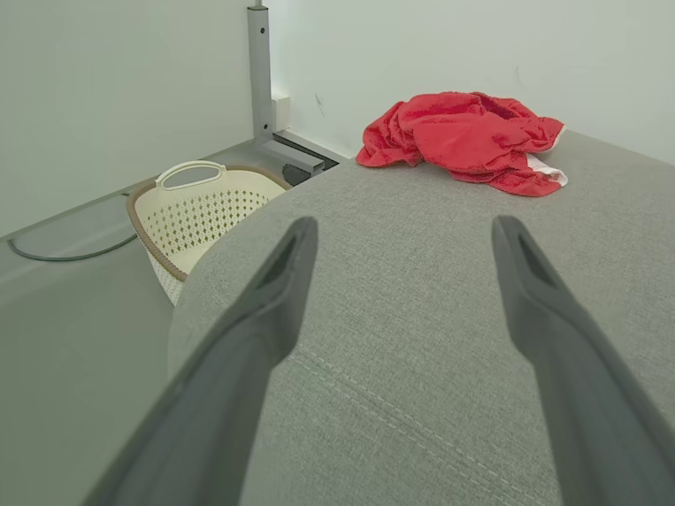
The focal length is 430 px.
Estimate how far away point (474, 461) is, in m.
0.230
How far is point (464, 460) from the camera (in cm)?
23.1
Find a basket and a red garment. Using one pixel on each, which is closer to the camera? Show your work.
Basket: pixel (184, 214), depth ~ 79.8 cm
Red garment: pixel (475, 132), depth ~ 40.1 cm
Depths: 40.1 < 79.8
Closer to the camera: red garment
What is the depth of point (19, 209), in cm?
67.9
